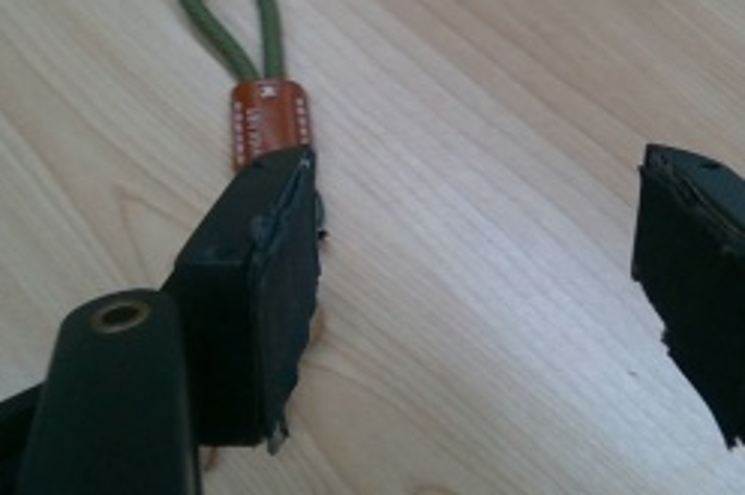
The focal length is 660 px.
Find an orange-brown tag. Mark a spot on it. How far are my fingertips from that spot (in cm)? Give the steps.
Where the fingertips would meet: at (474, 193), depth: about 11.2 cm
Orange-brown tag: at (271, 100), depth: about 21.0 cm
Forward = object depth - fingertip depth = 21.0 - 11.2 = 9.8 cm
Right of the fingertips: about -5.7 cm
Down from the fingertips: about -2.4 cm
Total distance = sqrt(forward^2 + right^2 + down^2) = sqrt(9.8^2 + (-5.7)^2 + (-2.4)^2) = 11.6 cm
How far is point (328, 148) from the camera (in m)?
0.217
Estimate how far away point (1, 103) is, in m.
0.221
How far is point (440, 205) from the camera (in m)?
0.211
